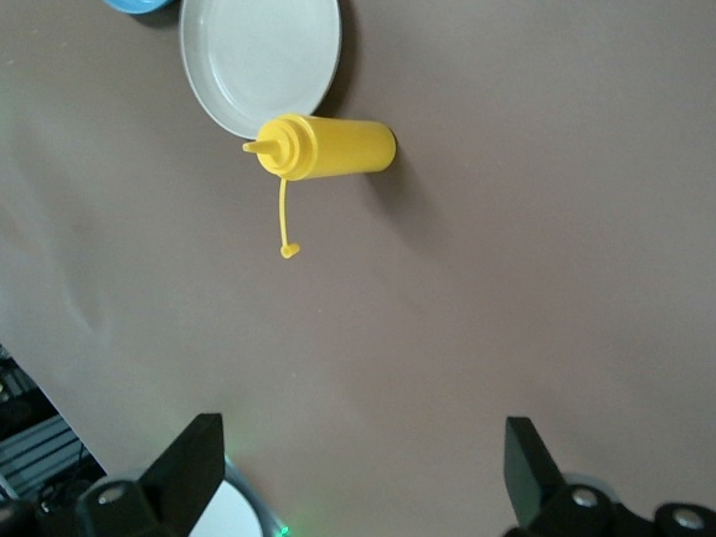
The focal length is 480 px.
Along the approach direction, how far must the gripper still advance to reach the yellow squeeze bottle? 187 millimetres
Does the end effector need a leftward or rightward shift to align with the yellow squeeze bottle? left
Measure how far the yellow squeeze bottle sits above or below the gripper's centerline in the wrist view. 112 millimetres up
